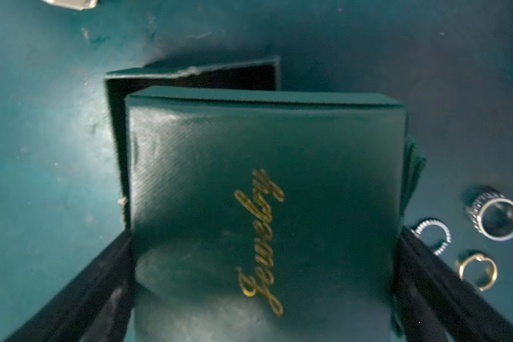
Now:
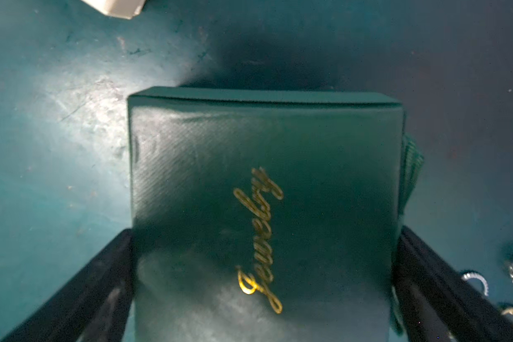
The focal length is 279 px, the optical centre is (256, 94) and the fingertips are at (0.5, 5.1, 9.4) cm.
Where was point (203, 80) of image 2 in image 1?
[156, 58]
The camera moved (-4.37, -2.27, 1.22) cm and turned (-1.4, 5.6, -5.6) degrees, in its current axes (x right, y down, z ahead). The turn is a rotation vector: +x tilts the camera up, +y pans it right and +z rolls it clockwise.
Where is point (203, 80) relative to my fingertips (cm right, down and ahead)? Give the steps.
Same point in image 1: (156, 58)
Lens distortion: small
With the camera's turn undone = (156, 58) rotated by (1.4, -5.6, 5.6) degrees = (128, 38)
Parallax in x = 128 - 203 = -75 px
Pixels from centre = 128 - 256 = -128 px
Depth = (focal length * move right - pixels from centre * move ahead) / parallax = (279 * (-4.37) - (-128) * 1.22) / (-75) = (-1219.23 - (-156.16)) / (-75) = -1063.07 / (-75) = 14.2 cm
Right of the camera = (x - centre x) * depth / focal length = (203 - 256) * 14.2 / 279 = -2.7 cm
Down from the camera = (y - centre y) * depth / focal length = (80 - 94) * 14.2 / 279 = -0.7 cm
From the fingertips = (right, down, depth) - fingertips = (-2.7, -0.7, 14.2) - (0.5, 5.1, 9.4) = (-3.2, -5.8, 4.8) cm
Between the fingers? no
